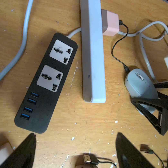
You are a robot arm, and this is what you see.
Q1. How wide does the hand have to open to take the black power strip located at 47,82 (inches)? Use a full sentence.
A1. For the black power strip located at 47,82, the width is 1.9 in.

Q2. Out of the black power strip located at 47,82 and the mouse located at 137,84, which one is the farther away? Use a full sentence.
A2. When the black power strip located at 47,82 and the mouse located at 137,84 are compared by camera distance, the farther is the mouse.

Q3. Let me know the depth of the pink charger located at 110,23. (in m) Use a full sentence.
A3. The depth of the pink charger located at 110,23 is 0.220 m.

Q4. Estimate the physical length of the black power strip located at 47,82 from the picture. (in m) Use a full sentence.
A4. Based on the photo, the length of the black power strip located at 47,82 is estimated at 0.157 m.

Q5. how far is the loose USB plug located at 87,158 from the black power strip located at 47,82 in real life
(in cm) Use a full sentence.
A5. The distance of the black power strip located at 47,82 from the loose USB plug located at 87,158 is about 15.0 cm.

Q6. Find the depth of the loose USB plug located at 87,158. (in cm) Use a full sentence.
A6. Looking through the camera, the loose USB plug located at 87,158 is about 19.8 cm away.

